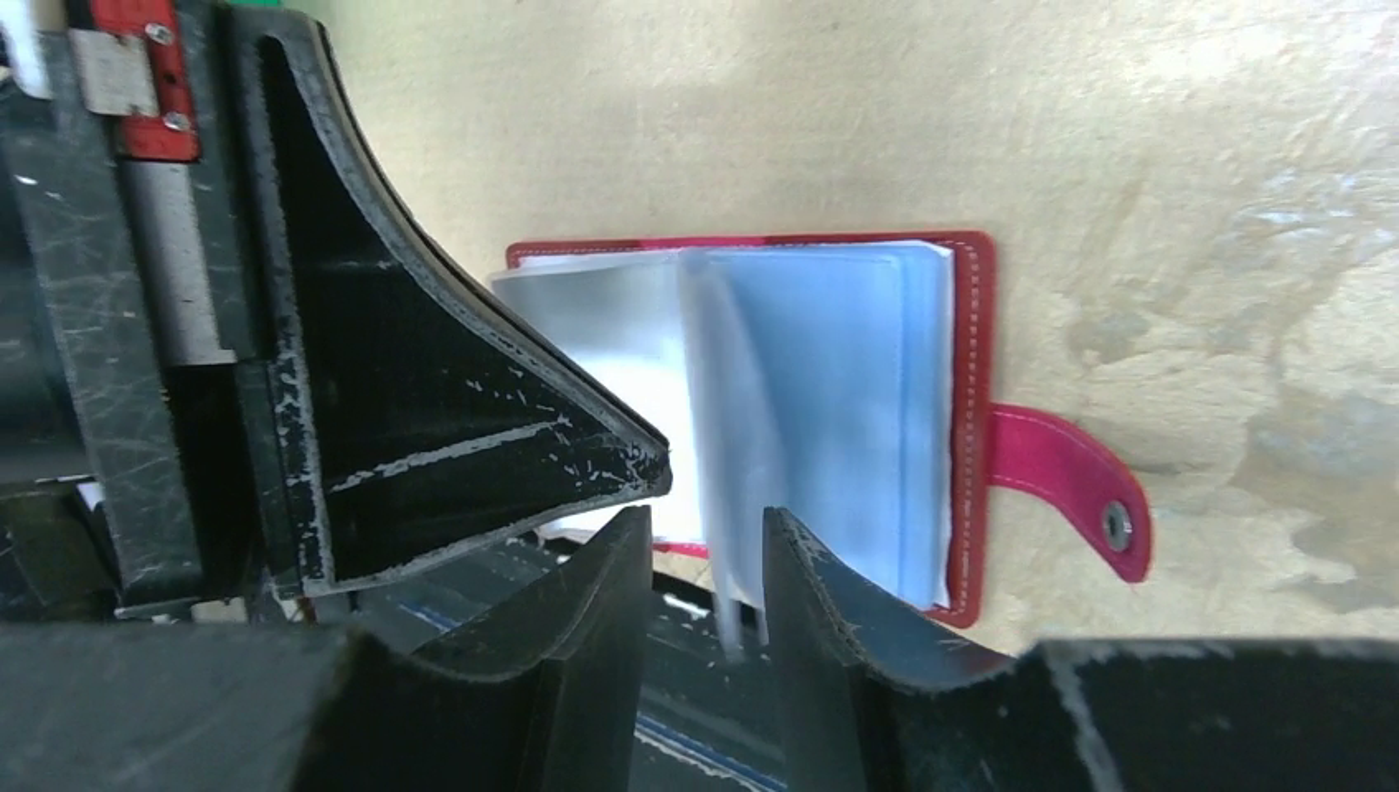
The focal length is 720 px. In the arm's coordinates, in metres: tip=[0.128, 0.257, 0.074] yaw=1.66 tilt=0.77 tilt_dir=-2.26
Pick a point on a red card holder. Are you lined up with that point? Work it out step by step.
Red card holder: at (1022, 449)
Going straight down, the gripper lands at: (827, 450)
Gap right in the picture ≈ 0.048 m
Gap up in the picture ≈ 0.008 m
Picture right, in the arm's axes = (cos(yaw), sin(yaw)) = (cos(1.66), sin(1.66)) = (-0.089, 0.996)
Picture up, in the arm's axes = (-sin(yaw), cos(yaw)) = (-0.996, -0.089)
Move = gap right × picture right + gap up × picture up = 0.048 × (-0.089, 0.996) + 0.008 × (-0.996, -0.089) = (-0.012, 0.047) m
Goal = tip + move = (0.128, 0.257) + (-0.012, 0.047) = (0.116, 0.304) m
Distance to move = √((-0.012)² + 0.047²) = 0.049 m
Lined up (within 0.02 m)? 0.049 ≥ 0.02, so no
